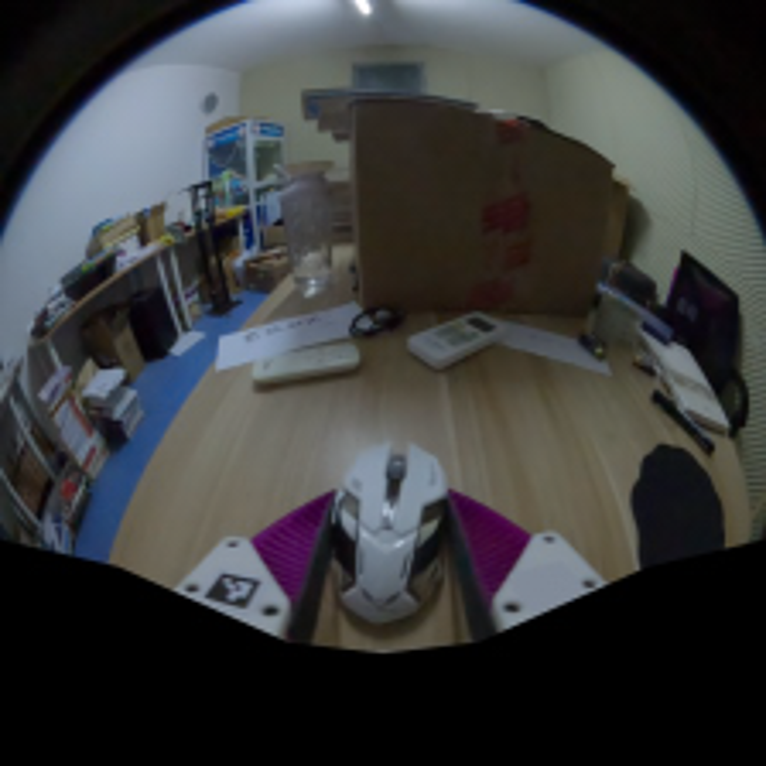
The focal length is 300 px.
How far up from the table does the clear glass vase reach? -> 20.2 cm
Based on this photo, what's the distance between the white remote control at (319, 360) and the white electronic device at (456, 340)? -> 15.7 cm
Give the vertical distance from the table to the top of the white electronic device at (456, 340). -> 2.0 cm
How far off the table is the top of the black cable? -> 1.7 cm
